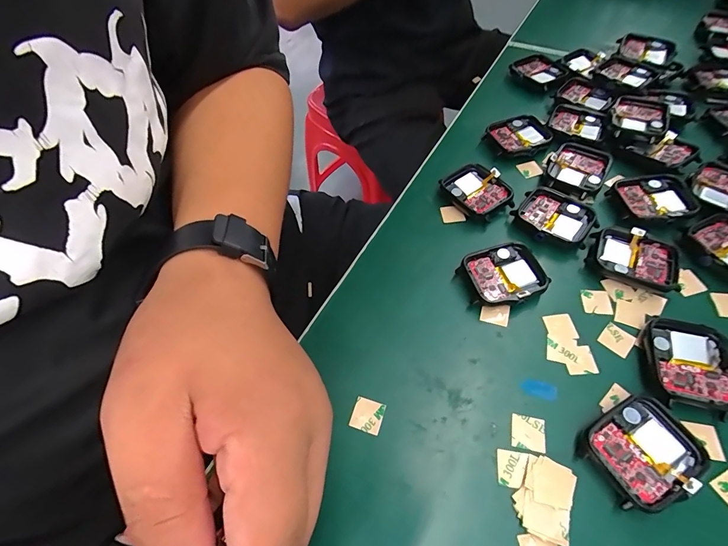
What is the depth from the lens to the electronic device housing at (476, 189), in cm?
25.4
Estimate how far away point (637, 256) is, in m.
0.211
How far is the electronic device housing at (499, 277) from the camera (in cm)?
21.7
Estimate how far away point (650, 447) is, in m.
0.156
